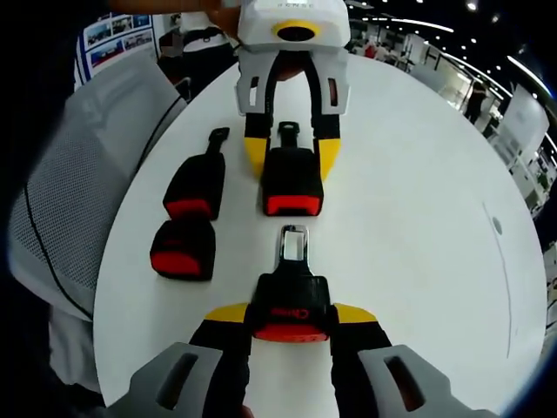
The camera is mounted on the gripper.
The spot at pixel (417, 305) lies at roughly 12.5 centimetres from the camera.
Between the spot at pixel (283, 353) and the spot at pixel (368, 121), the one that lies farther from the camera is the spot at pixel (368, 121).
The spot at pixel (372, 149) appears at a camera distance of 23.4 centimetres.
From where the picture was taken, the spot at pixel (182, 272) is about 12.1 centimetres away.
The depth of the spot at pixel (189, 109) is 30.5 centimetres.
The z-distance from the camera to the spot at pixel (281, 130) is 23.7 centimetres.
